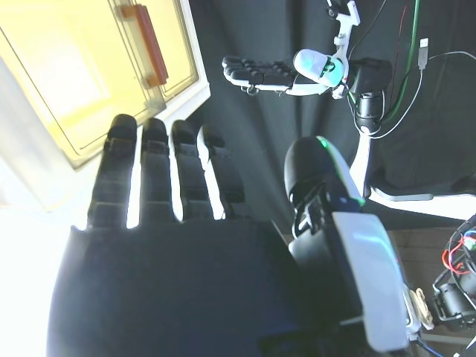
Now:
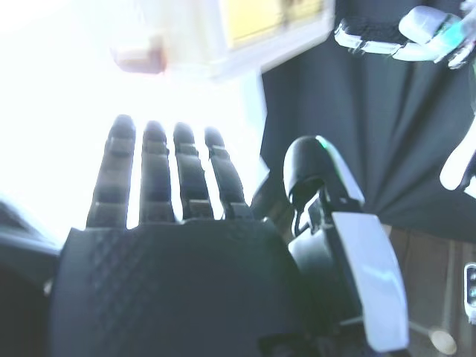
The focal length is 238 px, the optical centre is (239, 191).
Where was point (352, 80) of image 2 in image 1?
[250, 118]
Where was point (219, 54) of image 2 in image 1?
[58, 192]
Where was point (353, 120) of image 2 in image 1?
[261, 153]
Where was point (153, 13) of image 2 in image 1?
out of view
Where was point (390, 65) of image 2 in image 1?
[280, 101]
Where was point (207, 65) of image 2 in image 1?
[44, 210]
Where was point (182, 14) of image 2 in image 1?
out of view
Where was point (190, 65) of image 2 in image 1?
[22, 212]
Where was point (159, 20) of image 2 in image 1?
out of view
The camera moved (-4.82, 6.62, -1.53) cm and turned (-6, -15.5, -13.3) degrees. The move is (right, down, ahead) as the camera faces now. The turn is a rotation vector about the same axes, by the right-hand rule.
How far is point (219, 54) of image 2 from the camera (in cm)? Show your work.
Same point in image 1: (58, 192)
Lens distortion: too large to triangulate
Depth by eye ~ 17.3 cm
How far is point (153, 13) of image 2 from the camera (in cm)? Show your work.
Same point in image 1: out of view, so can't triangulate
Depth by eye ~ 16.3 cm
